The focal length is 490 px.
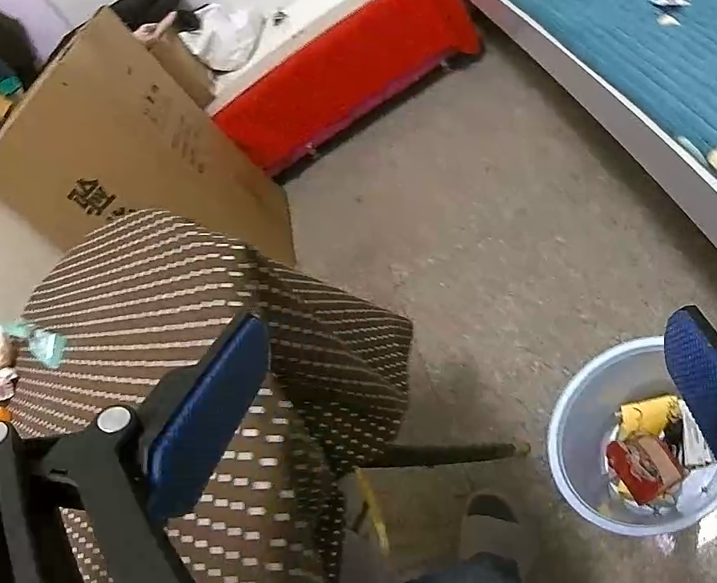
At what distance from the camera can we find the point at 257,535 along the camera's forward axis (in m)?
0.19

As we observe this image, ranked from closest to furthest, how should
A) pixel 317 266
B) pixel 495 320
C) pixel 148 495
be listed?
pixel 148 495, pixel 495 320, pixel 317 266

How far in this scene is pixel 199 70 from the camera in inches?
51.70

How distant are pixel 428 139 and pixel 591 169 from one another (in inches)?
19.69

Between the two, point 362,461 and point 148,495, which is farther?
point 362,461

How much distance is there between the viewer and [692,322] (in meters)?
0.09

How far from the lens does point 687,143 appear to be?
43.5cm

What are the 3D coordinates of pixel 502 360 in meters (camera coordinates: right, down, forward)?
(0.269, 0.138, 0.918)

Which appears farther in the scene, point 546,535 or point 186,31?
point 186,31

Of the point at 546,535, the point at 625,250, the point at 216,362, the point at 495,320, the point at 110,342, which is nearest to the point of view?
the point at 216,362

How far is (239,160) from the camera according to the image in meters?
1.38

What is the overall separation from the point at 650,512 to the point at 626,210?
0.60 meters

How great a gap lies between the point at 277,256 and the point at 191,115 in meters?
0.44

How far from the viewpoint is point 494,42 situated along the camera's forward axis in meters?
1.35

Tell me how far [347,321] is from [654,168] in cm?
45.5

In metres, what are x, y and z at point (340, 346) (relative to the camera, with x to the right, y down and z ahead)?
(-0.016, 0.045, 0.404)

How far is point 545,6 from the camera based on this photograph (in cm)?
67.0

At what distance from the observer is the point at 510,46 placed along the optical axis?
1.30 m

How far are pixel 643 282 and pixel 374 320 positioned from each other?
54.9cm

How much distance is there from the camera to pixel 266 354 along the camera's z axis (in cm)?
12.2

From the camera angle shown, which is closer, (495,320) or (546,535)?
(546,535)

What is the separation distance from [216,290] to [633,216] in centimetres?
86.3

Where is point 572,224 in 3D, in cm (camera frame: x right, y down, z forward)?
(43.8, -12.8, 94.3)
